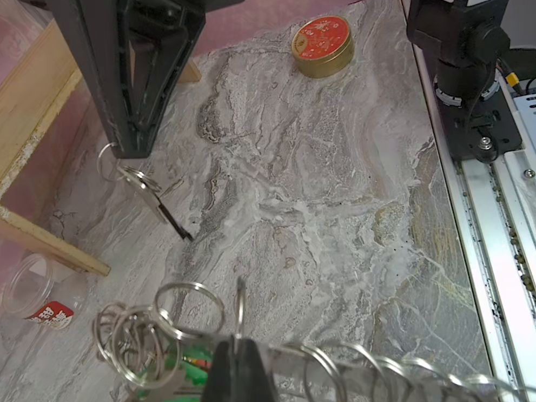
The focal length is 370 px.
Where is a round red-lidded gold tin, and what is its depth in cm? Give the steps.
Location: (323, 42)
Edges: (293, 55), (352, 39)
Span in pixels = sqrt((352 - 293)^2 + (55 - 39)^2) = 61 px
Actual span: about 9.5 cm
Distance from the camera = focal length * actual span / span in pixels = 370 * 9.5 / 61 = 57.6 cm
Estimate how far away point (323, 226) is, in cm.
45.9
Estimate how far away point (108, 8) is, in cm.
15.0
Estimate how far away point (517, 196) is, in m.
0.380
